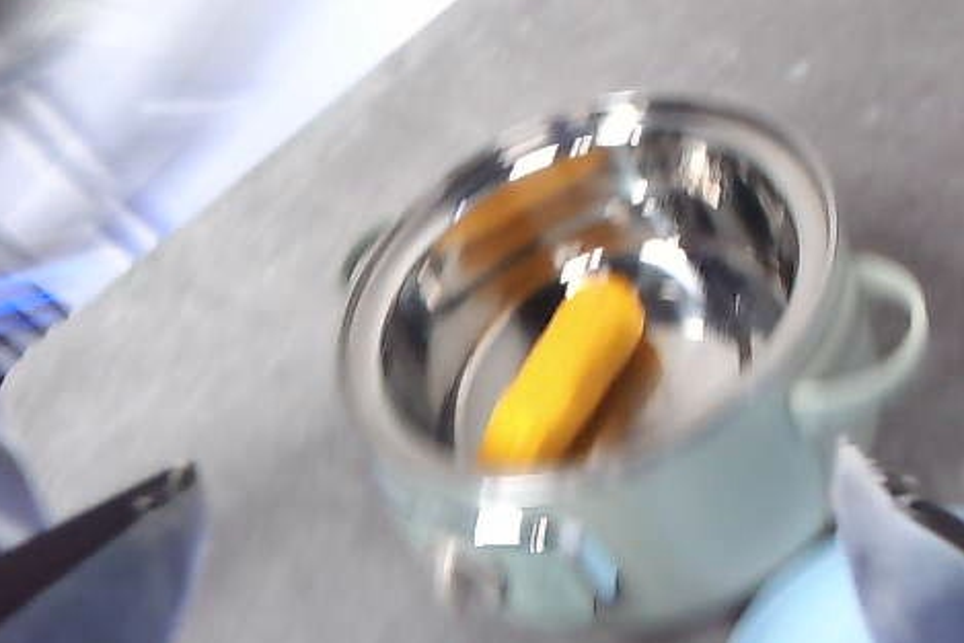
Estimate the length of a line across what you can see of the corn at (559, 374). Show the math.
Physical size ≈ 4.4 cm
Edge pixels: (528, 355), (603, 403)
Size in the image = √((603 - 528)² + (403 - 355)²) = 89 px
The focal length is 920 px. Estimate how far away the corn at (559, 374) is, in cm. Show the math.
Distance = focal length × physical size / size in the image = 920 × 4.4 / 89 = 45.5 cm
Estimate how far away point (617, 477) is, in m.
0.341
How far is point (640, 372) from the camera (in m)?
0.503
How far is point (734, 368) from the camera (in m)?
0.486
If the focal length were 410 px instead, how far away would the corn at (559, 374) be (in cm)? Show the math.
Distance = focal length × physical size / size in the image = 410 × 4.4 / 89 = 20.3 cm
